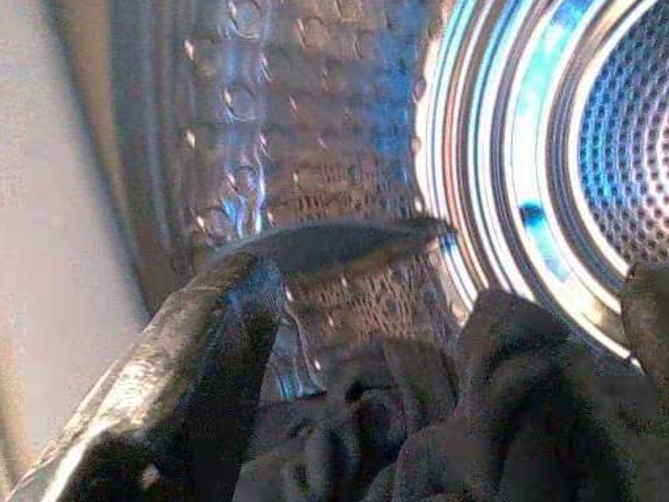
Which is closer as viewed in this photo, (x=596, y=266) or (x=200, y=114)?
(x=200, y=114)

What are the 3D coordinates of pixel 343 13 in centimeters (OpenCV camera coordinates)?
(0.9, -20.0, 45.3)

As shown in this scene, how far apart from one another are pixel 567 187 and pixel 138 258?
1.432 ft

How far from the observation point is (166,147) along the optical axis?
1.089 ft

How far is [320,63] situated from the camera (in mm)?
460

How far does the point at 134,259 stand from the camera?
288mm

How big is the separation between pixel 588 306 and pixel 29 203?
1.632 feet

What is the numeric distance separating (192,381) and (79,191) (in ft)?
0.743

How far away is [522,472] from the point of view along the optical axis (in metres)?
0.112

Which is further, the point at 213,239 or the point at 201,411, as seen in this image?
the point at 213,239

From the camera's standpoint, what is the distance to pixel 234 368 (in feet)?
0.244

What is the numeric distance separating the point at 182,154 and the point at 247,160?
2.64 inches

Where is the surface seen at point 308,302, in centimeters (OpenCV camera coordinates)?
(-2.1, 4.4, 45.2)

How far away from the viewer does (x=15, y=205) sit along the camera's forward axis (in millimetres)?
229

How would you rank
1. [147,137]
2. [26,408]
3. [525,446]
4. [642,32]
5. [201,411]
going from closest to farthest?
1. [201,411]
2. [525,446]
3. [26,408]
4. [147,137]
5. [642,32]

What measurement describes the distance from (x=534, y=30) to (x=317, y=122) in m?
0.236

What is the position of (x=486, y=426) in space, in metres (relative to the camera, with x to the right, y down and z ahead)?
(0.035, 0.040, 0.119)

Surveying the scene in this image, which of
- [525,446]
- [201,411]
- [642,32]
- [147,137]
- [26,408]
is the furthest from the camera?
[642,32]

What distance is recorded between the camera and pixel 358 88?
20.16 inches

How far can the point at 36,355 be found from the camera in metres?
0.224

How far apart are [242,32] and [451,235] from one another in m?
0.306

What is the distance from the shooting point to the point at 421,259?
0.563m

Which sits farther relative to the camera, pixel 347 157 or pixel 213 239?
pixel 347 157
